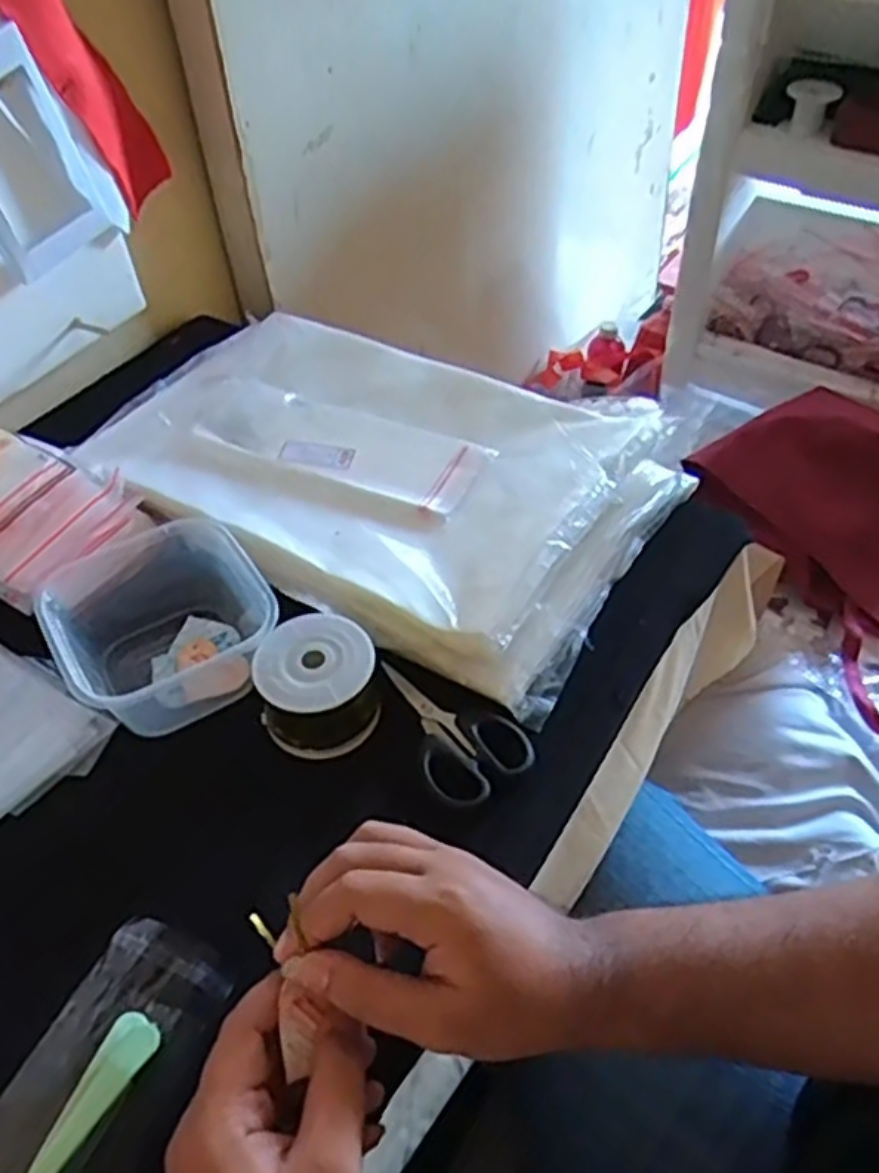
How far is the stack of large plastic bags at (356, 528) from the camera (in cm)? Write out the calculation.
Opposite edges: (94, 432), (558, 694)
Real size ≈ 38.2 cm
Size in pixels = √((558 - 94)² + (694 - 432)²) = 533 px
Focal length ≈ 890 px
Distance from the camera = focal length × real size / size in pixels = 890 × 38.2 / 533 = 63.8 cm
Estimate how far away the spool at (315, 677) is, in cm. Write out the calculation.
Opposite edges: (315, 612), (315, 760)
Real size ≈ 8.5 cm
Size in pixels = 760 - 612 = 148 px
Distance from the camera = focal length × real size / size in pixels = 890 × 8.5 / 148 = 51.1 cm
